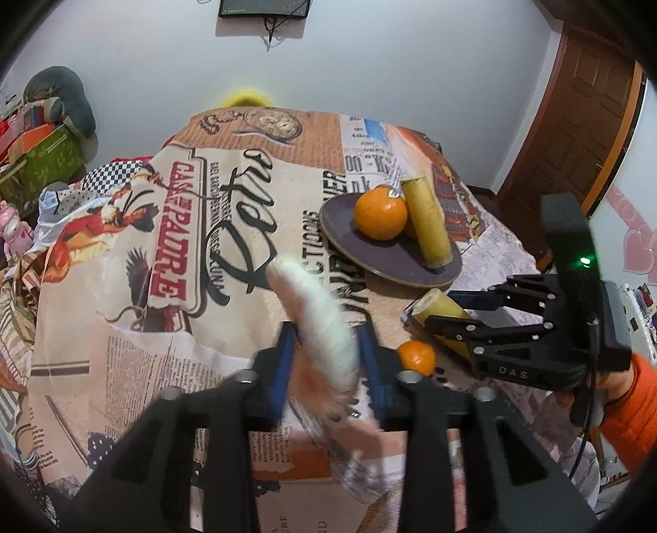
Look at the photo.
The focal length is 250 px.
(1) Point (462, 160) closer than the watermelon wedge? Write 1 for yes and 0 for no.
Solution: No watermelon wedge in view, so I can't say.
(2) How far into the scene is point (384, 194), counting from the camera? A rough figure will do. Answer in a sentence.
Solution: The depth of point (384, 194) is 28 centimeters.
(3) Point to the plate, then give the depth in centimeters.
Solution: (353, 242), 30 centimeters
